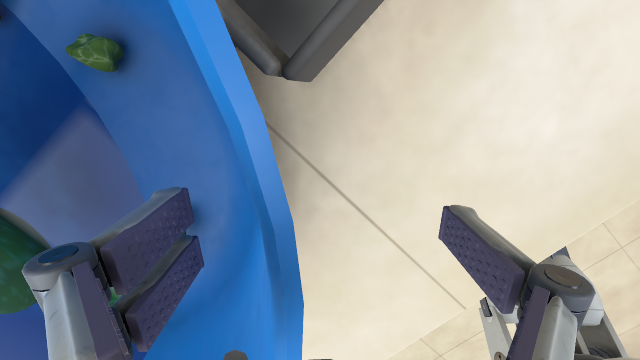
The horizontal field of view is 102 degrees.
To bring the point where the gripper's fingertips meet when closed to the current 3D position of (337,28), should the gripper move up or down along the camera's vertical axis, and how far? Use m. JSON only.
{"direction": "up", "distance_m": 0.077}

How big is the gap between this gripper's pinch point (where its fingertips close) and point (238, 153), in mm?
64

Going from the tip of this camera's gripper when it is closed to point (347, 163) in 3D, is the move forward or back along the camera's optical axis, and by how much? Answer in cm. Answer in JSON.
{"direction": "forward", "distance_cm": 15.7}

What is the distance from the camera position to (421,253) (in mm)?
324

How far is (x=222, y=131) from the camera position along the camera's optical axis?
0.834ft

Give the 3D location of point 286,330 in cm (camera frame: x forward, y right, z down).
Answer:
(10.0, -1.3, 5.7)

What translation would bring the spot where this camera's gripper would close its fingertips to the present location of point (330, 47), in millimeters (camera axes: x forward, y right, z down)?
(-6, 6, -85)

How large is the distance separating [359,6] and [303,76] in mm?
38

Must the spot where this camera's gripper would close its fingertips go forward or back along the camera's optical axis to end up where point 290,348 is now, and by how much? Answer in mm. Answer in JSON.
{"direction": "back", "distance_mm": 27}

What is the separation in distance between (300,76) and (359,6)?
3.5 centimetres

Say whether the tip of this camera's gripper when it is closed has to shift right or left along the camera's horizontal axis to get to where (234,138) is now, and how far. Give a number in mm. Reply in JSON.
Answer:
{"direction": "left", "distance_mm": 25}

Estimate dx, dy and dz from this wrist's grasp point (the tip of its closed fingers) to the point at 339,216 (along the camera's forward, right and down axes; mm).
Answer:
(180, 24, 21)

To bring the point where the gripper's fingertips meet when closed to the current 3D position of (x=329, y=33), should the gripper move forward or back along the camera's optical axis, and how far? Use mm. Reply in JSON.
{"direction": "back", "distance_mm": 36}

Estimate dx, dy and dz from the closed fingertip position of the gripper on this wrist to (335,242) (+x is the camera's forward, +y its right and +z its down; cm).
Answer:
(19.2, 2.0, 5.5)

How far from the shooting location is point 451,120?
269 mm

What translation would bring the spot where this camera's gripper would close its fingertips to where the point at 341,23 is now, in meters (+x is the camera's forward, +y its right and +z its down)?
(-0.036, 0.008, -0.079)

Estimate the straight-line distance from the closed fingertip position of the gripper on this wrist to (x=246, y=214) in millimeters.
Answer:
158

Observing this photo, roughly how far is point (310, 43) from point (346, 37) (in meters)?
0.074

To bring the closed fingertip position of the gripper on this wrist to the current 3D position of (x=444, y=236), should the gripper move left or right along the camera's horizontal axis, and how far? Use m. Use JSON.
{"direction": "right", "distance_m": 0.060}

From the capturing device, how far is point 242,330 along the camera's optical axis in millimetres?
210
